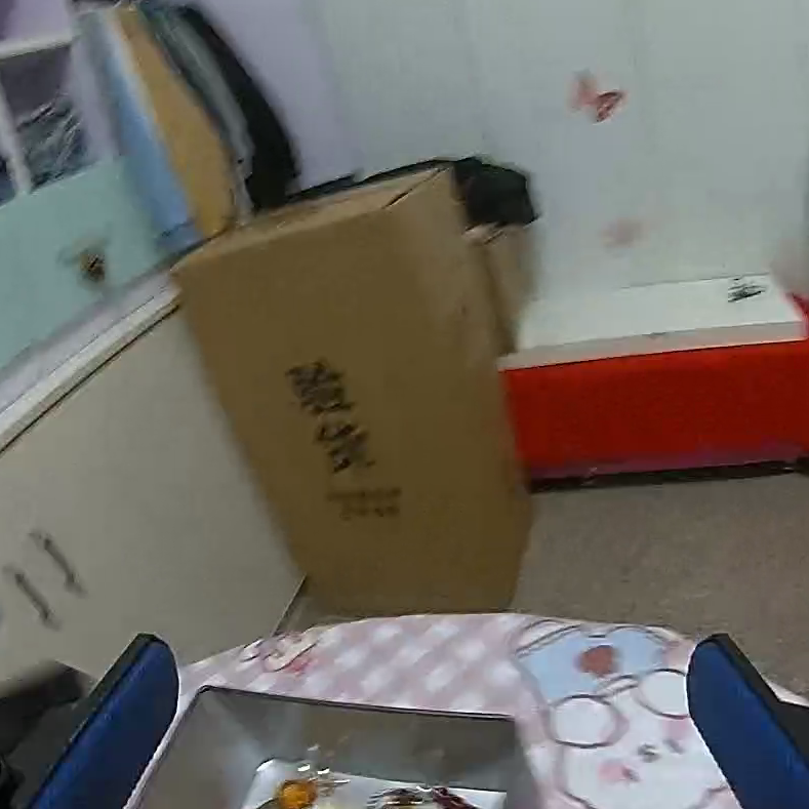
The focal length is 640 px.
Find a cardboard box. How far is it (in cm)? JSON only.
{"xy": [344, 320], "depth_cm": 96.5}
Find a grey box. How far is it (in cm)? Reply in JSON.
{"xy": [236, 741], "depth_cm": 26.6}
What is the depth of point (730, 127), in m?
1.207
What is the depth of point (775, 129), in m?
1.172
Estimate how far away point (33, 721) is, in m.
0.119
